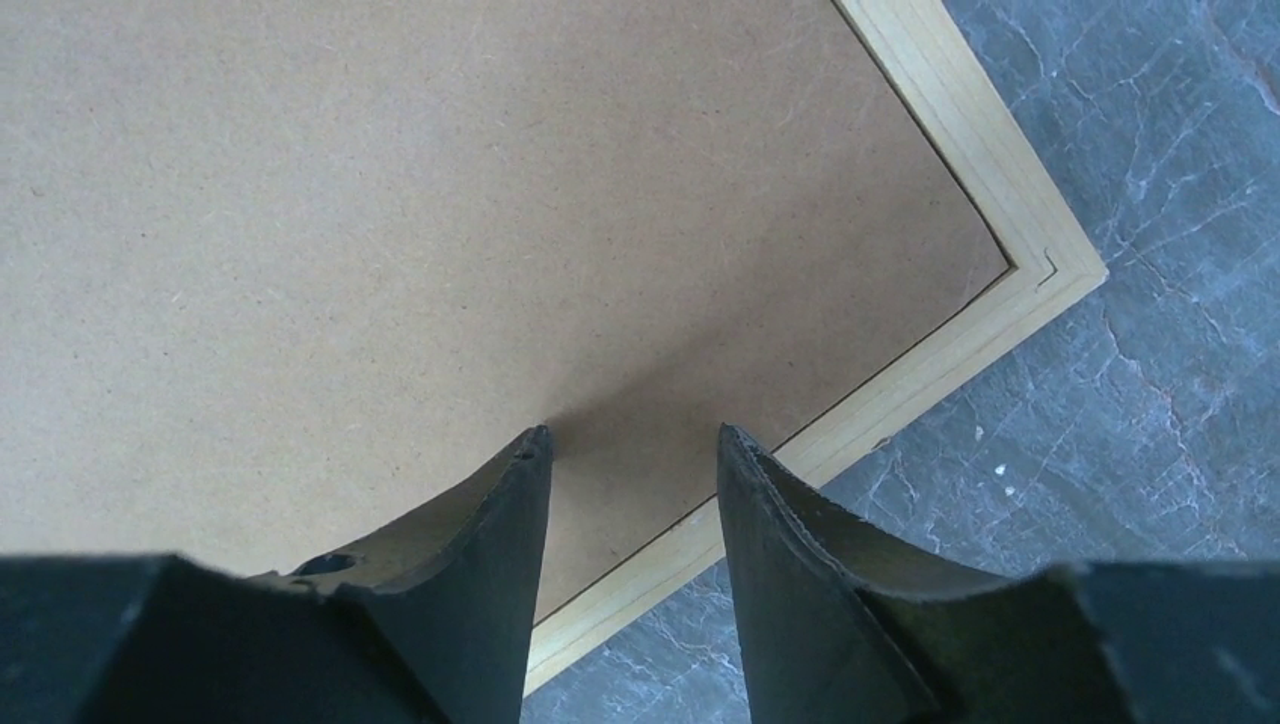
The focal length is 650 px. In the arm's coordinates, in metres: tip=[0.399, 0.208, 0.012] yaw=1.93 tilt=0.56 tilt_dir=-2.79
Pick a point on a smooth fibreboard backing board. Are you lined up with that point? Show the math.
Smooth fibreboard backing board: at (411, 227)
Going straight down, the gripper lands at: (631, 418)
Offset right in the picture ≈ -0.049 m
Offset up in the picture ≈ 0.047 m
Picture right, in the arm's axes = (cos(yaw), sin(yaw)) = (cos(1.93), sin(1.93)) = (-0.352, 0.936)
Picture up, in the arm's axes = (-sin(yaw), cos(yaw)) = (-0.936, -0.352)
Move = offset right × picture right + offset up × picture up = -0.049 × (-0.352, 0.936) + 0.047 × (-0.936, -0.352) = (-0.027, -0.062) m
New position = tip + move = (0.399, 0.208) + (-0.027, -0.062) = (0.372, 0.146) m
Length of the move = √((-0.027)² + (-0.062)²) = 0.068 m
Lined up (within 0.02 m)? 0.068 ≥ 0.02, so no
